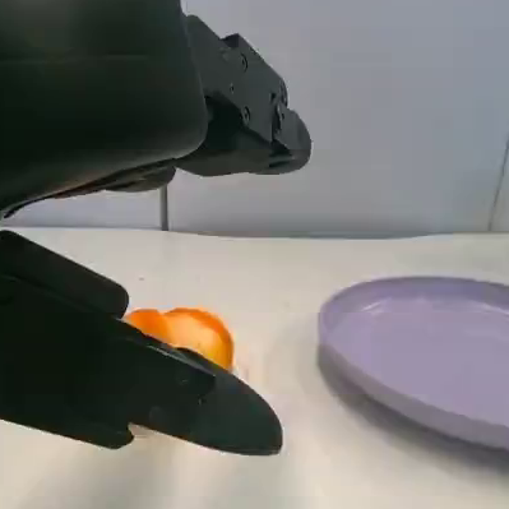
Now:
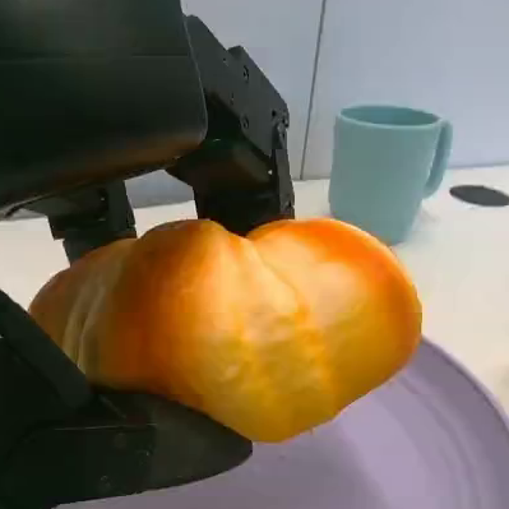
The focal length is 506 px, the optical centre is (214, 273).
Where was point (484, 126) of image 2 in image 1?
out of view
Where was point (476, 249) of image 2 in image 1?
out of view
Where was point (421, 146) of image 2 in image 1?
out of view
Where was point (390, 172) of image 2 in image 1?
out of view
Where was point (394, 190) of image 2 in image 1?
out of view
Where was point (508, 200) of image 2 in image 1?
out of view
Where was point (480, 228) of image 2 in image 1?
out of view
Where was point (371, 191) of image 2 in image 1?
out of view
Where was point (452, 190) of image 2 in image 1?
out of view
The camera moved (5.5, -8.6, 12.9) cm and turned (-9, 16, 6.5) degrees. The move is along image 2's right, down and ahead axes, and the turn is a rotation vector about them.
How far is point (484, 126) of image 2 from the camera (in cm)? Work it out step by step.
Same point in image 1: out of view, so can't triangulate
Depth by eye ≈ 62.9 cm
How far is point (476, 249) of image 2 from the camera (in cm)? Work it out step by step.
Same point in image 1: out of view, so can't triangulate
Depth by eye ≈ 45.2 cm
